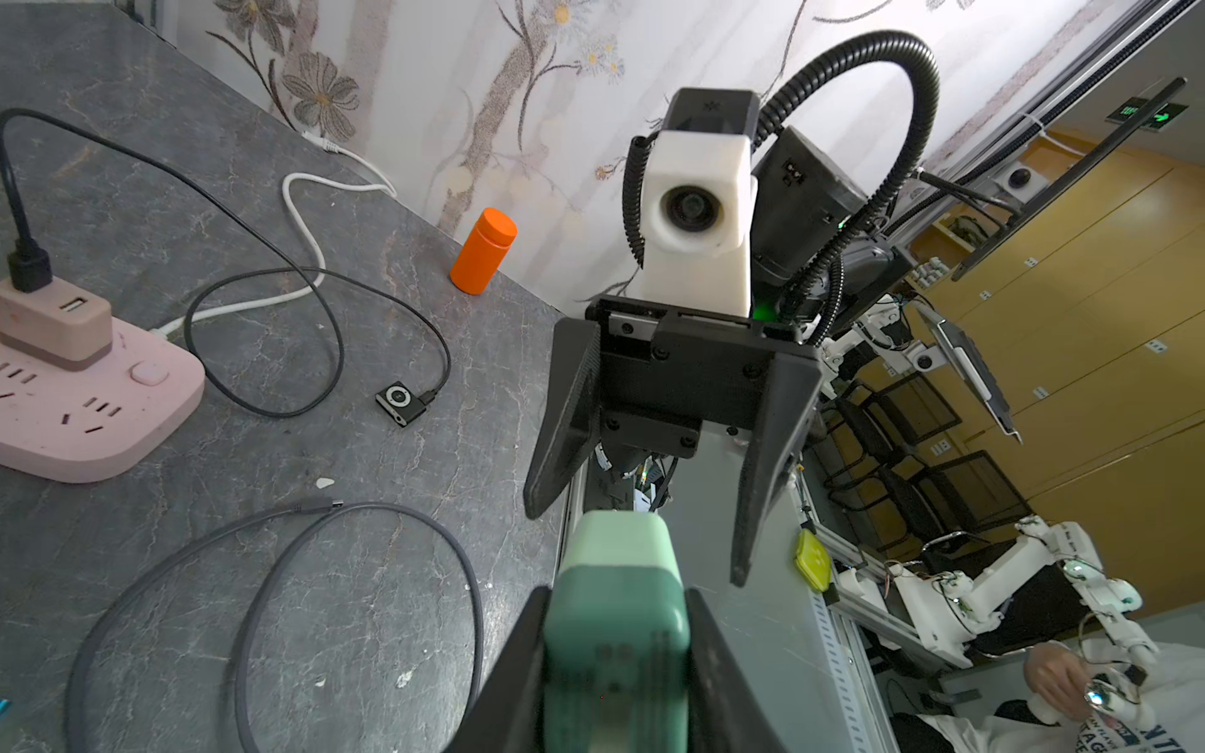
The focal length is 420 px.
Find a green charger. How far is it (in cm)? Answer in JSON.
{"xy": [617, 625], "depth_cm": 7.7}
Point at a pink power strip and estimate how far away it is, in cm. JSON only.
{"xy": [123, 414], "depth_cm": 27.4}
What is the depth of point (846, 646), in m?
0.70
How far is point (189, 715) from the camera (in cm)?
23.8
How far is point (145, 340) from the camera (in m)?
0.31
